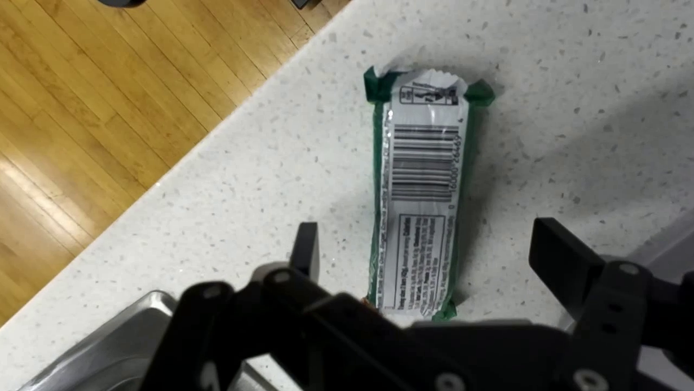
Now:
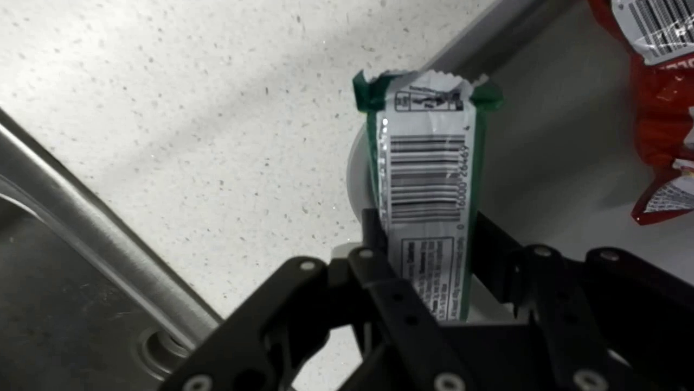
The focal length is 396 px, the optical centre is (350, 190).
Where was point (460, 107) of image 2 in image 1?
moved
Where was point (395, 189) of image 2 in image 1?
moved
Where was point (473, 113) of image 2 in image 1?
moved
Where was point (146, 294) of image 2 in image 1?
out of view
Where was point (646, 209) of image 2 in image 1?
out of view
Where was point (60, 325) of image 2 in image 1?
out of view
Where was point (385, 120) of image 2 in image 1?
moved
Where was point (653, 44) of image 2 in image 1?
out of view
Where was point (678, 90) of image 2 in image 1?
out of view
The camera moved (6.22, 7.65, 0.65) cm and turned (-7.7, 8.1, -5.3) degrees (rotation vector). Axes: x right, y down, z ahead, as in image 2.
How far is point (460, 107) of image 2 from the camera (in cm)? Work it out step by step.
Same point in image 1: it moved, so can't triangulate
Estimated depth ≈ 13.2 cm
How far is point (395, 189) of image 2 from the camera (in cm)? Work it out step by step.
Same point in image 1: it moved, so can't triangulate
Estimated depth ≈ 14.2 cm
